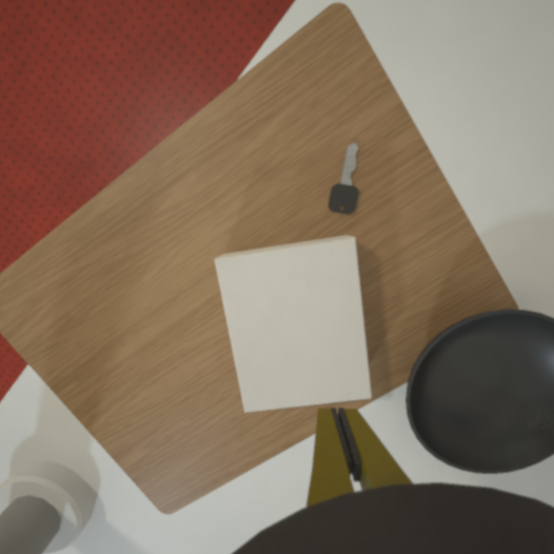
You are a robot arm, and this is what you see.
Which one's nearer, the box seen at x=296, y=323 or the point at x=279, y=435?
Options: the box seen at x=296, y=323 | the point at x=279, y=435
Answer: the box seen at x=296, y=323
What's the distance from my viewpoint to the bowl seen at x=493, y=392?
Options: 49.0 cm | 24.9 cm
Answer: 24.9 cm
does the camera sit more than 10 cm from the point at x=302, y=436
Options: Yes | No
Answer: Yes
Find the real distance, not the image one, between the box seen at x=296, y=323 and the bowl seen at x=493, y=392.
Options: 18.4 cm | 38.7 cm
Answer: 18.4 cm
what is distance of the key seen at x=345, y=188 to the camera
Options: 6.2 cm | 11.8 cm | 22.3 cm | 42.4 cm
Answer: 22.3 cm
What's the depth to the point at x=380, y=210?
Options: 139.1 cm | 41.7 cm | 76.2 cm | 22.8 cm
Answer: 22.8 cm
Could you check which is nearer to the camera, the point at x=282, y=437 or the point at x=342, y=33?
Options: the point at x=282, y=437 | the point at x=342, y=33
Answer: the point at x=342, y=33
Give me the depth of the point at x=109, y=43.
Options: 296.9 cm | 84.1 cm | 158.0 cm | 44.7 cm
Answer: 84.1 cm
